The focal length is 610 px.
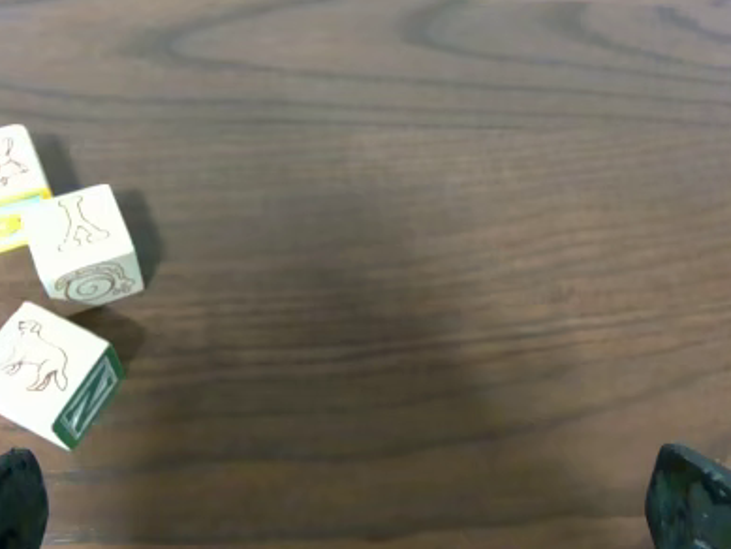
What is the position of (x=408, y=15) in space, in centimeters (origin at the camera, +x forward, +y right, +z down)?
(32.6, 2.3, -13.7)

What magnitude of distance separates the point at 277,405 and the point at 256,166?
10.3cm

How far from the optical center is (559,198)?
0.929 feet

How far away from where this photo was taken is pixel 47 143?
24.0cm

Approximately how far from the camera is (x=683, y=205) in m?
0.296

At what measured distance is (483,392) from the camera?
227 mm

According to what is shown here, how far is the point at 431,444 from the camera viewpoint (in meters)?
0.213

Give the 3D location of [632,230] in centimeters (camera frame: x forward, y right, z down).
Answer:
(28.2, 12.1, -2.0)

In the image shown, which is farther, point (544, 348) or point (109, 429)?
point (544, 348)

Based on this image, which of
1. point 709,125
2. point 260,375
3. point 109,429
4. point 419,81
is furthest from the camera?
point 709,125

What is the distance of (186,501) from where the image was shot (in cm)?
18.8

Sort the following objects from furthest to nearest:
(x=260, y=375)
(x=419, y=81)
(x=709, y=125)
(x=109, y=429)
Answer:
(x=709, y=125), (x=419, y=81), (x=260, y=375), (x=109, y=429)

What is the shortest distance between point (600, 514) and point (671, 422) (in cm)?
5.0

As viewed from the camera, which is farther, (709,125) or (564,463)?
(709,125)

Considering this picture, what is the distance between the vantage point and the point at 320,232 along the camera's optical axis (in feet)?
0.808

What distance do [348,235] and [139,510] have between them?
0.413 feet

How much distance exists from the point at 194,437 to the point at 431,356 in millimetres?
90

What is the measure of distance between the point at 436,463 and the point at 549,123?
0.597ft

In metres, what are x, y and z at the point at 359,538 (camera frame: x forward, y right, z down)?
(0.193, -0.002, 0.084)

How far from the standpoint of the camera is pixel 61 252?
0.187 meters

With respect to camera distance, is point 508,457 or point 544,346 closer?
point 508,457

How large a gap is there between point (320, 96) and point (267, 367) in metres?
0.135

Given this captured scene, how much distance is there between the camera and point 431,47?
316mm
